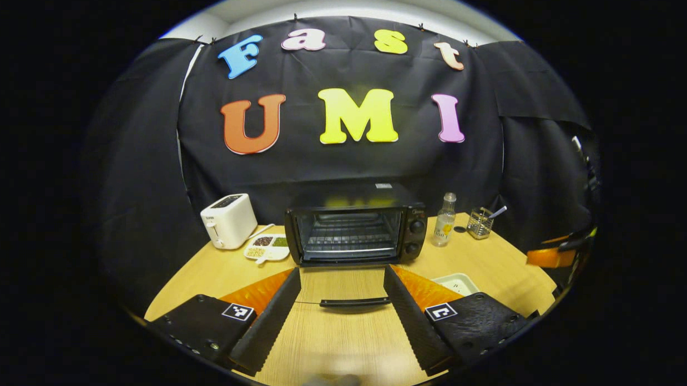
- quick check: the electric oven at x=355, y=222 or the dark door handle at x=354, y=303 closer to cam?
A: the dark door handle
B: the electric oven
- A
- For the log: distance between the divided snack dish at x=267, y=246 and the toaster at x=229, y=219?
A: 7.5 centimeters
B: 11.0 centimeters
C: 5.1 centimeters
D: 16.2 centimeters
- D
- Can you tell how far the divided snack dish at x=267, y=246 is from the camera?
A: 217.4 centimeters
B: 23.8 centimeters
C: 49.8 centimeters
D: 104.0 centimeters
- C
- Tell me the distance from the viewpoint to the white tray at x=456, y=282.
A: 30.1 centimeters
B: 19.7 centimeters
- A
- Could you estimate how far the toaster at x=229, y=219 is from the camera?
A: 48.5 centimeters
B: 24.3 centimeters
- A
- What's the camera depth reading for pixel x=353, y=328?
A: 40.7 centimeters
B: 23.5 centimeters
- B
